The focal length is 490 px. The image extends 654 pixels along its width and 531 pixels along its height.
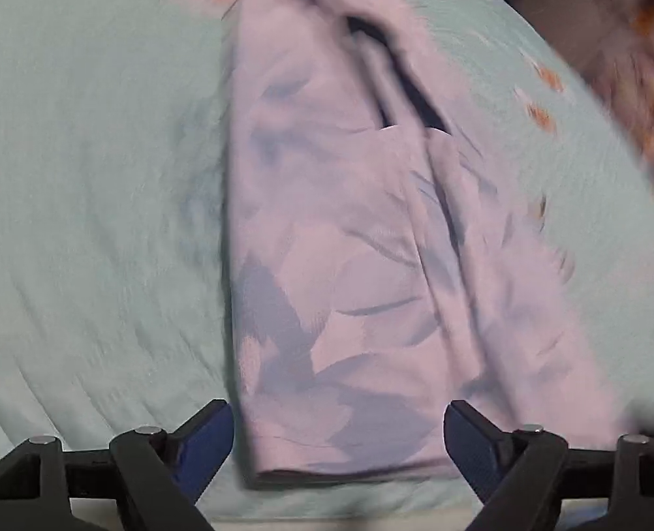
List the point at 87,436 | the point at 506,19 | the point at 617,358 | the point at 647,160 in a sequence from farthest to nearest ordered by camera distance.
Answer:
the point at 647,160, the point at 506,19, the point at 617,358, the point at 87,436

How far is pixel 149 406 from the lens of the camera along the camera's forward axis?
152mm

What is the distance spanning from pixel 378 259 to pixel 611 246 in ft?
1.298

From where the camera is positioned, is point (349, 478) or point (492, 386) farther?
point (492, 386)

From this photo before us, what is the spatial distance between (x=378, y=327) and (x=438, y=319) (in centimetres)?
4.0

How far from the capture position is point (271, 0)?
41.8cm

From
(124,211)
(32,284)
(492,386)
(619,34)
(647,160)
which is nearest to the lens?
(32,284)

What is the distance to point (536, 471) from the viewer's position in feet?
0.273

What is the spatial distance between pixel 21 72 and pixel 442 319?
26.7 centimetres

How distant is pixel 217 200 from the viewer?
0.228 meters

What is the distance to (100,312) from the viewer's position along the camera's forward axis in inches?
6.44

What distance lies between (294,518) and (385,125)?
279mm

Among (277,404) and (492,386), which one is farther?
(492,386)

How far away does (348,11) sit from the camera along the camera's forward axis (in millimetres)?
484

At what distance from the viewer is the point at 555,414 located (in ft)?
0.803

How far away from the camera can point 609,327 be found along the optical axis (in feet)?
1.214

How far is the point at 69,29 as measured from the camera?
0.254 meters

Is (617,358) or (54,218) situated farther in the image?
(617,358)

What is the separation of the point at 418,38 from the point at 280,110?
34.7 centimetres

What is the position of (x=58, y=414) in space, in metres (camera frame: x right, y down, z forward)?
(-0.086, 0.046, 0.133)

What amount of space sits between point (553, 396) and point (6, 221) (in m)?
0.292

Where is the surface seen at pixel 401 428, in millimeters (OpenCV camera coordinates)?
(31, 68, 194)

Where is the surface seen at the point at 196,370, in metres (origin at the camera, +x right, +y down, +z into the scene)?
(-0.048, 0.038, 0.170)
